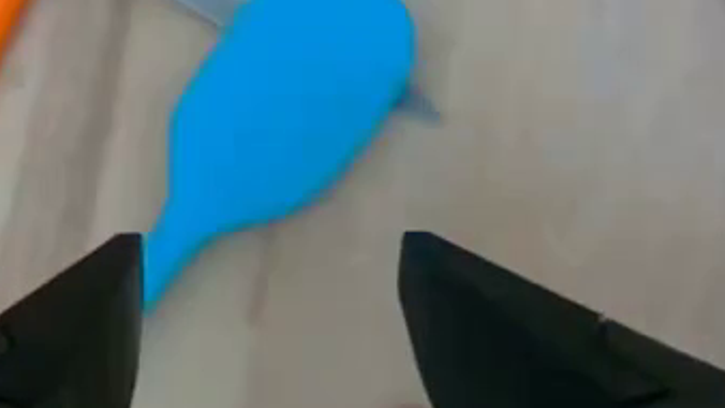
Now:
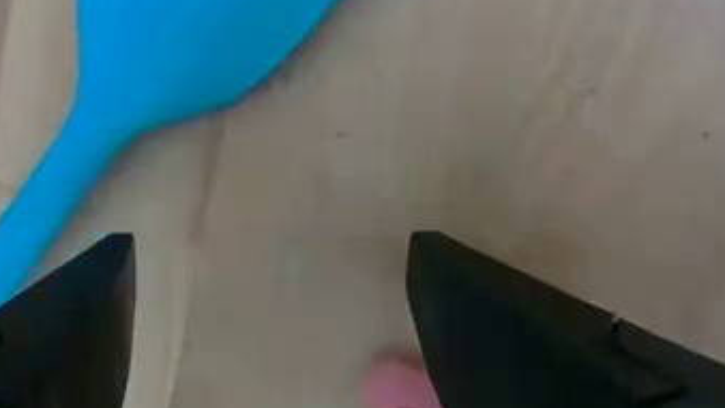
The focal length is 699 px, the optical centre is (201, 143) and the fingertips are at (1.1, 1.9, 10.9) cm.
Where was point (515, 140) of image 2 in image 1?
[494, 245]
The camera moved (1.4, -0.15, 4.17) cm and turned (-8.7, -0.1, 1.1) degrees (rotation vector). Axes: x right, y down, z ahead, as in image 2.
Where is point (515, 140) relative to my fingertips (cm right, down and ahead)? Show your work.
Same point in image 1: (494, 245)
Lens distortion: small
With the camera's turn undone = (494, 245) rotated by (8.7, 0.1, -1.1) degrees = (493, 133)
Shift in x = 493 - 515 = -22 px
Pixels from centre = 493 - 201 = 292 px
Depth = (focal length * move right - pixels from centre * move ahead) / shift = (699 * 1.4 - 292 * 4.17) / (-22) = (978.6 - 1217.64) / (-22) = -239.04 / (-22) = 10.9 cm
Right of the camera = (x - centre x) * depth / focal length = (515 - 201) * 10.9 / 699 = 4.9 cm
Down from the camera = (y - centre y) * depth / focal length = (140 - 143) * 10.9 / 699 = 0.0 cm
Offset = (right, down, depth) - fingertips = (4.9, 0.0, 10.9) - (1.1, 1.9, 10.9) = (3.8, -1.9, 0.0) cm
Between the fingers? maybe
